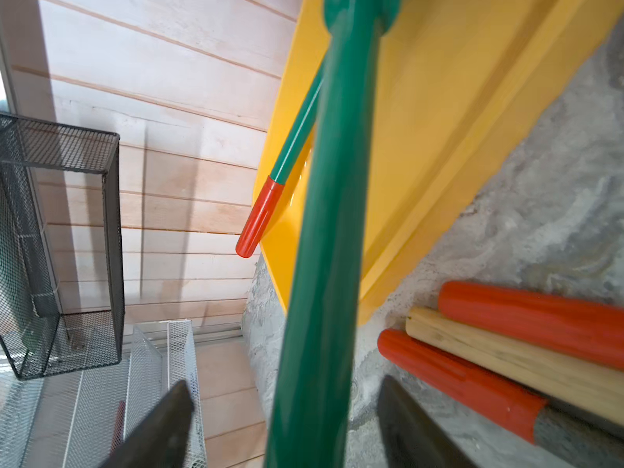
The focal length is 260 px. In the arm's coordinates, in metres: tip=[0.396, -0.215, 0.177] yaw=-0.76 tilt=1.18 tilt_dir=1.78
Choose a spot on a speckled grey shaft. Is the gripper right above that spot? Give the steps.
Speckled grey shaft: pixel (578, 442)
Where the gripper would land: (495, 336)
Gap right in the picture: about 0.032 m
Gap up in the picture: about -0.040 m
Picture right, in the arm's axes = (cos(yaw), sin(yaw)) = (cos(-0.76), sin(-0.76)) = (0.725, -0.689)
Picture up, in the arm's axes = (-sin(yaw), cos(yaw)) = (0.689, 0.725)
Move = gap right * picture right + gap up * picture up = 0.032 * (0.725, -0.689) + (-0.040) * (0.689, 0.725) = (-0.004, -0.051) m
Goal = tip + move = (0.396, -0.215) + (-0.004, -0.051) = (0.392, -0.266) m
Length of the move = sqrt((-0.004)^2 + (-0.051)^2) = 0.051 m
Lined up (within 0.02 m)? 0.051 >= 0.02, so no
